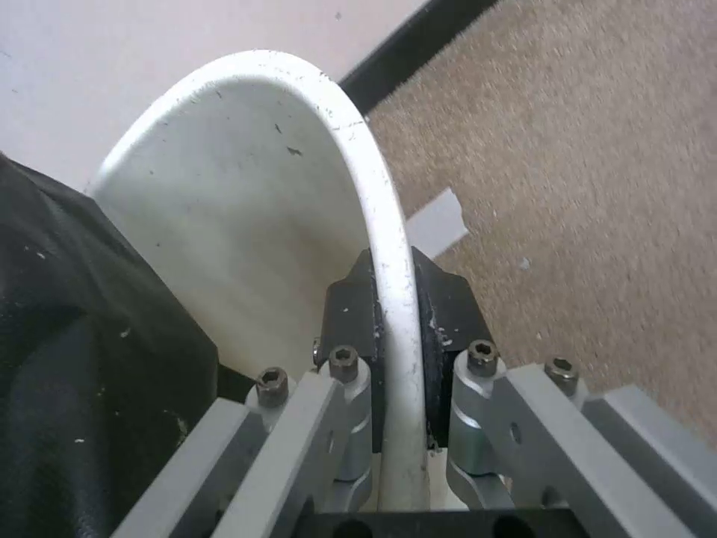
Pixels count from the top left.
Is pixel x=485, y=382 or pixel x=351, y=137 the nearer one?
Pixel x=485, y=382.
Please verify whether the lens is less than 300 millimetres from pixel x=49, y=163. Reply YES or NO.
NO.
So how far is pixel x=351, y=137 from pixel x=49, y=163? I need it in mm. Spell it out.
Four hundred eighty millimetres.
